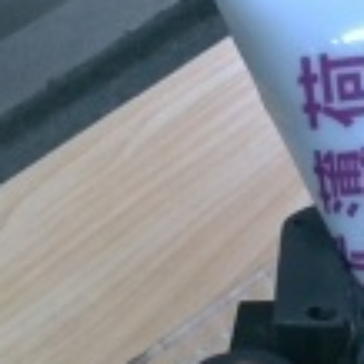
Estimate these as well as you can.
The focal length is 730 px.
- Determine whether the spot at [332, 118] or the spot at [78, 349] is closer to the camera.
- It looks like the spot at [332, 118] is nearer.
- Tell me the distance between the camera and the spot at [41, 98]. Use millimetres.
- Around 1401 mm.
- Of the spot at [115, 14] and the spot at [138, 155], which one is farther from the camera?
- The spot at [115, 14] lies farther out.
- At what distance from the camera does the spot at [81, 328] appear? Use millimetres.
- Looks like 283 mm.
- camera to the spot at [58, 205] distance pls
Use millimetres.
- 330 mm.
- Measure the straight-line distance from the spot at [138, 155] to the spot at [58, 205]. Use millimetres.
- Approximately 41 mm.
